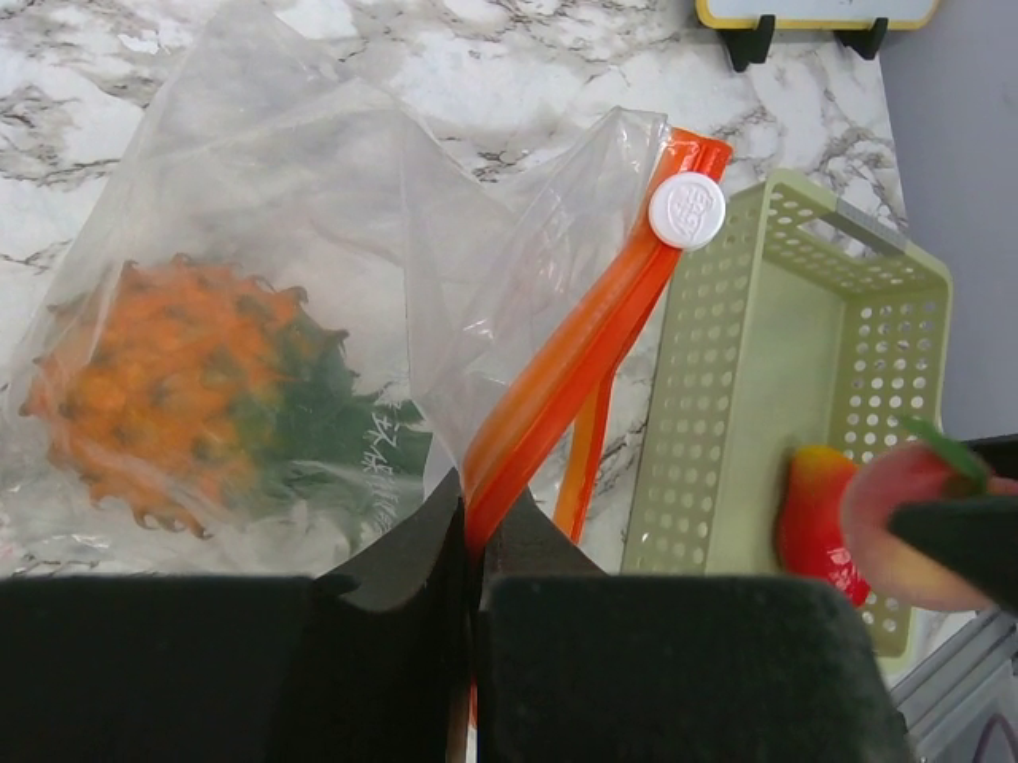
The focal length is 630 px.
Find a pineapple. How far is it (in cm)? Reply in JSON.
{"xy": [196, 398], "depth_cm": 28.2}
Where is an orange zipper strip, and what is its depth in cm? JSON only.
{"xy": [570, 369], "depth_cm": 10.1}
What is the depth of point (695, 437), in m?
0.375
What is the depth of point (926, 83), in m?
0.578
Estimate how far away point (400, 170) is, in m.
0.343
